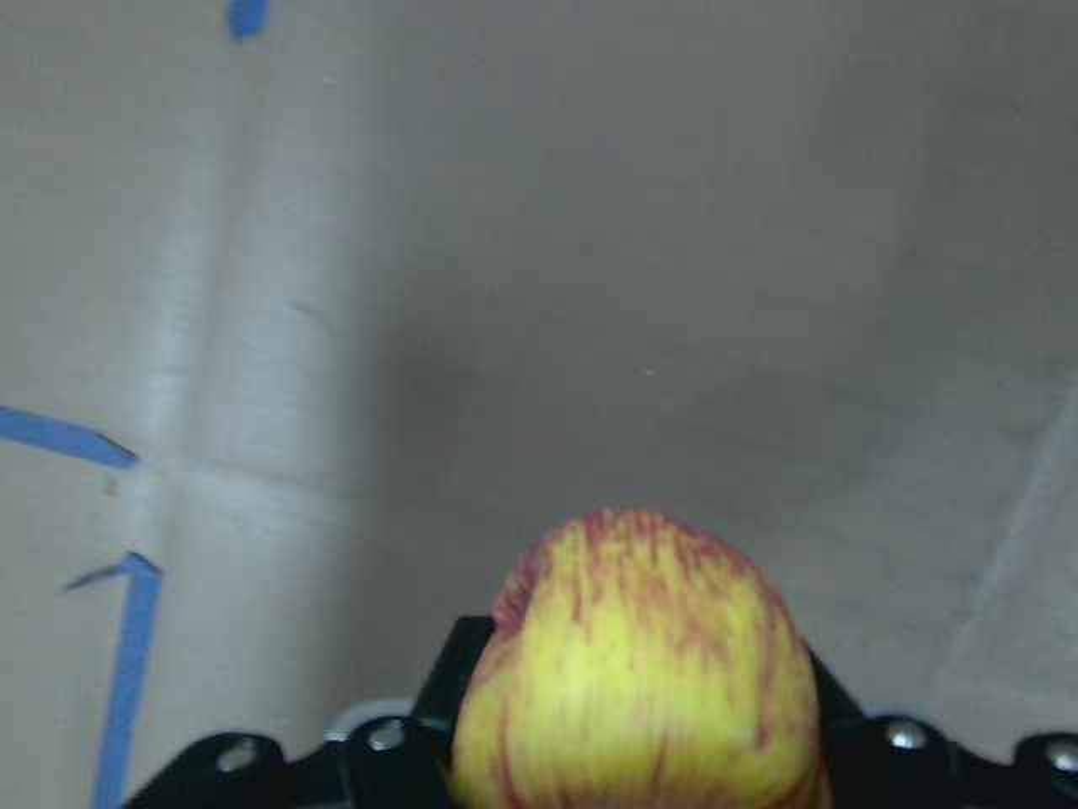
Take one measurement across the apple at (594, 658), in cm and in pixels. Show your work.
Actual size ≈ 4.7 cm
Endpoints: (480, 658), (807, 658)
Size in the image = 807 − 480 = 327 px
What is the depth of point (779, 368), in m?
0.213
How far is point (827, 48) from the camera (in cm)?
19.5
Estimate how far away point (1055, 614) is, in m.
0.224
